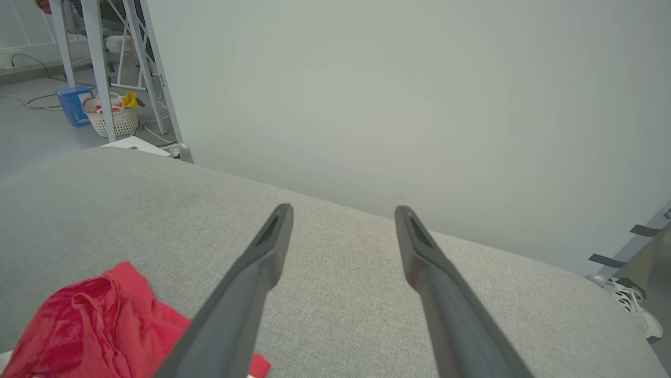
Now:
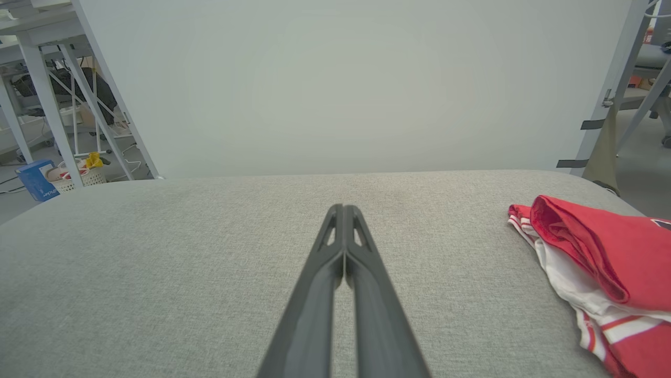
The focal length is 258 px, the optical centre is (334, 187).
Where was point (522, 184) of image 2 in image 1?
[545, 296]
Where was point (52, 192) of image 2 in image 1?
[85, 121]
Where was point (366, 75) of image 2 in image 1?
[413, 109]
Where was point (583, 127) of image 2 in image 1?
[633, 230]
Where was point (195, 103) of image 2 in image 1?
[229, 86]
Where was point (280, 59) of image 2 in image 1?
[325, 67]
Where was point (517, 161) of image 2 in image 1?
[548, 241]
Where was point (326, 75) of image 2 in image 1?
[369, 96]
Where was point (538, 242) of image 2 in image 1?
out of view
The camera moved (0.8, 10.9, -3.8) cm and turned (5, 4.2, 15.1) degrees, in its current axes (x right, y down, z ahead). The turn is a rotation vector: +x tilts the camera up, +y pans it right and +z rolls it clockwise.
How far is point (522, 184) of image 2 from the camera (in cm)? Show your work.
In image 1: (545, 296)
Lens distortion: too large to triangulate
Depth ≈ 39.4 cm
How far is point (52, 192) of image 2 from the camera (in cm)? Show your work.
In image 1: (85, 121)
Lens distortion: too large to triangulate
Depth ≈ 145.0 cm
